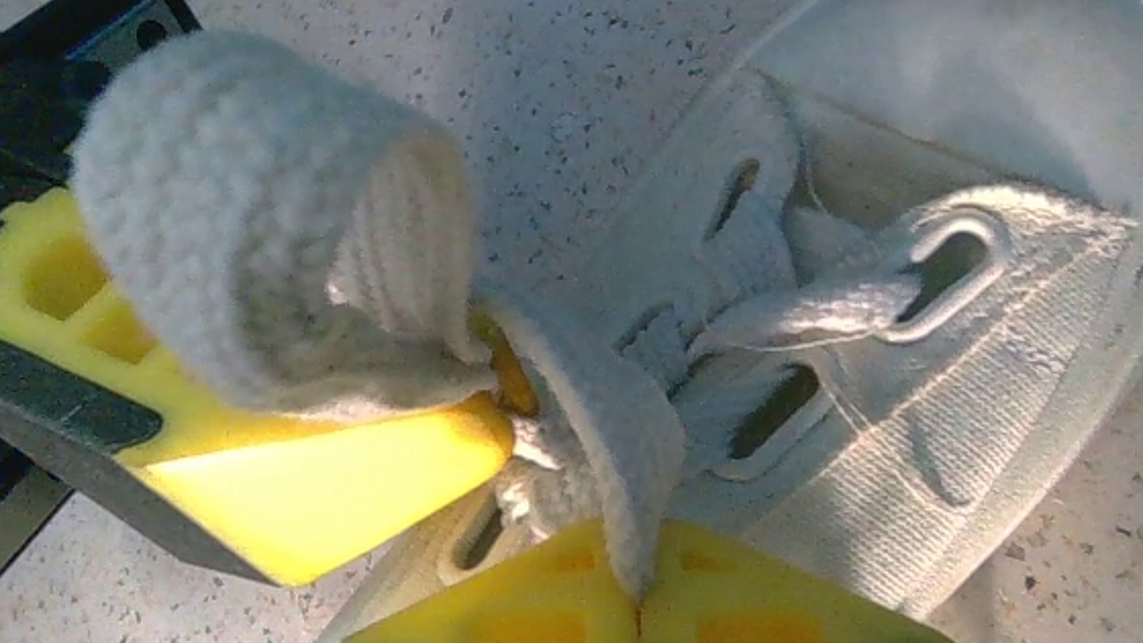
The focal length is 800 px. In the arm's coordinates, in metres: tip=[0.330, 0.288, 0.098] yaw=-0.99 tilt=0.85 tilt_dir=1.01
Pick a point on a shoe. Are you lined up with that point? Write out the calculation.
Shoe: pixel (995, 160)
Where the gripper would land if it went straight down: (817, 538)
Gap right in the picture ~ 0.044 m
Gap up in the picture ~ 0.056 m
Picture right, in the arm's axes = (cos(yaw), sin(yaw)) = (cos(-0.99), sin(-0.99)) = (0.549, -0.836)
Picture up, in the arm's axes = (-sin(yaw), cos(yaw)) = (0.836, 0.549)
Move = gap right * picture right + gap up * picture up = 0.044 * (0.549, -0.836) + 0.056 * (0.836, 0.549) = (0.071, -0.006) m
Target = tip + move = (0.330, 0.288) + (0.071, -0.006) = (0.401, 0.282) m
Length of the move = sqrt(0.071**2 + (-0.006)**2) = 0.071 m
Lined up (within 0.02 m)? 0.071 >= 0.02, so no
